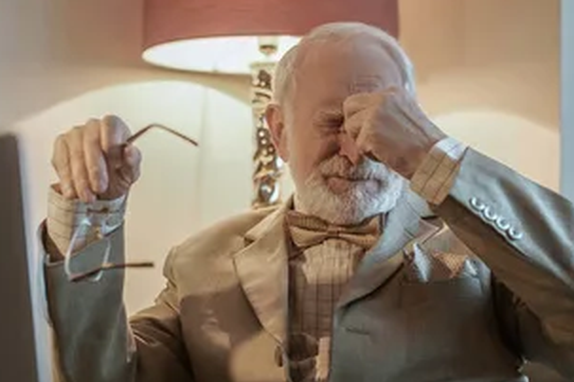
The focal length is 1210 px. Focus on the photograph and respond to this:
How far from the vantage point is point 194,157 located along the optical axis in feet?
6.93

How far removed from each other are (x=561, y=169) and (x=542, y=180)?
0.11ft

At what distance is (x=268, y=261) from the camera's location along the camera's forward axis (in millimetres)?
1375

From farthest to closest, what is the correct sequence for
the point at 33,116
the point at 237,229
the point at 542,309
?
the point at 33,116
the point at 237,229
the point at 542,309

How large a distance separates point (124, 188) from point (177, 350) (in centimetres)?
26

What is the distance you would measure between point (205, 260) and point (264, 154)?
0.48 meters

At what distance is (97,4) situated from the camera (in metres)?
1.96

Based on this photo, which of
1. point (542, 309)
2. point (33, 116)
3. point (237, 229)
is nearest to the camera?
point (542, 309)

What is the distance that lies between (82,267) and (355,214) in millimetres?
313

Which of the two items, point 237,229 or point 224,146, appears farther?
point 224,146

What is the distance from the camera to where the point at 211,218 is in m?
2.13

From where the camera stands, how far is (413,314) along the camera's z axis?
130cm

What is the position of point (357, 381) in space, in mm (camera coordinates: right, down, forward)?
(74, 202, 1271)

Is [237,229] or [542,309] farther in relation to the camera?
[237,229]

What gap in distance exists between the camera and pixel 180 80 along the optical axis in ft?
6.84

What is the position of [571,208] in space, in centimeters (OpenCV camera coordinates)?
(29, 2, 124)

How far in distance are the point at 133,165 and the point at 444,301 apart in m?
0.36

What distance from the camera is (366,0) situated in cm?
174

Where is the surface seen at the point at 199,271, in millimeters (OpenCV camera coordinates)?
(-103, 95, 1419)

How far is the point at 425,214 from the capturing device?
1.39m

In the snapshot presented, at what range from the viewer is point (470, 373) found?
50.8 inches

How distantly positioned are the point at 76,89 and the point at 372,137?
817mm
